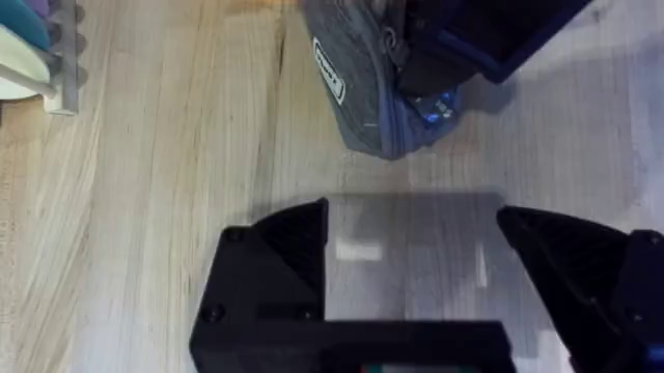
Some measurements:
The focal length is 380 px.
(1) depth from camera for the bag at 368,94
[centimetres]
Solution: Around 20.8 cm.
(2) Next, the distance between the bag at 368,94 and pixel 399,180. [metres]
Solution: About 0.068 m, straight-line.
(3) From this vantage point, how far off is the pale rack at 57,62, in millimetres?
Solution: Roughly 280 mm from the viewpoint.
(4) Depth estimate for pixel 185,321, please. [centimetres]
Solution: Maybe 25.5 cm.
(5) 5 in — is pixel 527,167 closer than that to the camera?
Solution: No
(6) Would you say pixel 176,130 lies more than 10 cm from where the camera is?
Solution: Yes
